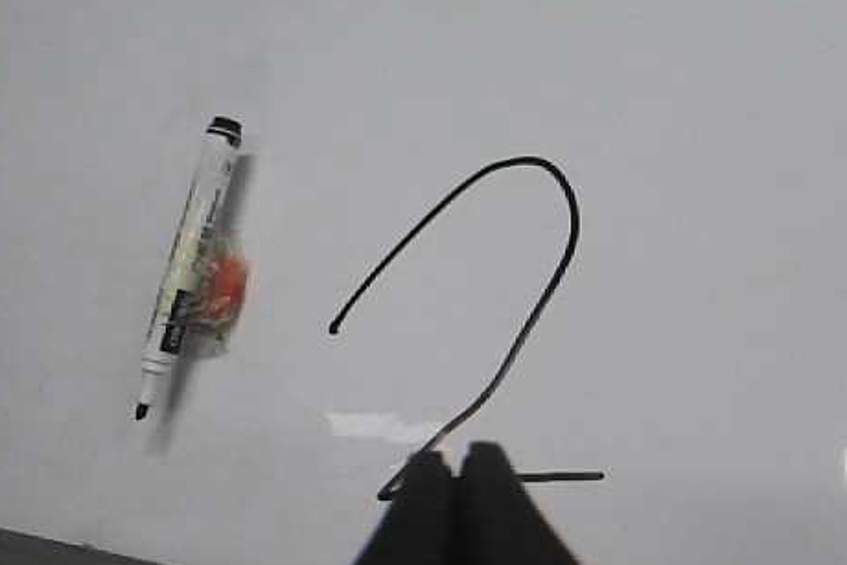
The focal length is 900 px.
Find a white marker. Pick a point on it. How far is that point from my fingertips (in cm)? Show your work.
Where the fingertips would meet: pixel (463, 514), depth ≈ 11.7 cm
White marker: pixel (223, 137), depth ≈ 39.8 cm
Forward = object depth − fingertip depth = 39.8 − 11.7 = 28.1 cm
Right of the fingertips ≈ -10.4 cm
Down from the fingertips ≈ -9.0 cm
Straight-line distance = √(forward² + right² + down²) = √(28.1² + (-10.4)² + (-9.0)²) = 31.3 cm
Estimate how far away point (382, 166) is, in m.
0.387
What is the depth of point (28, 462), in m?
0.444
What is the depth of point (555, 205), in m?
0.344
